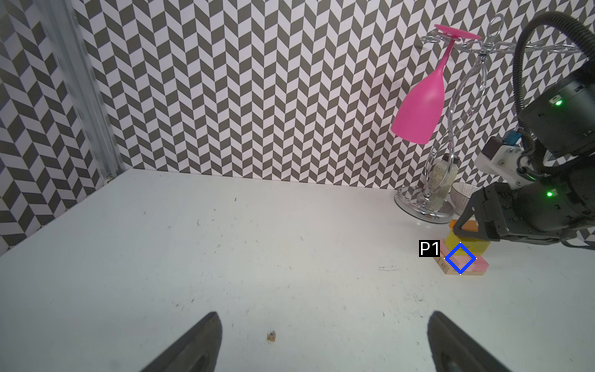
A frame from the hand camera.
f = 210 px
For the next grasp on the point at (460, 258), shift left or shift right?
right
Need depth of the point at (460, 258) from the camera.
~0.359 meters
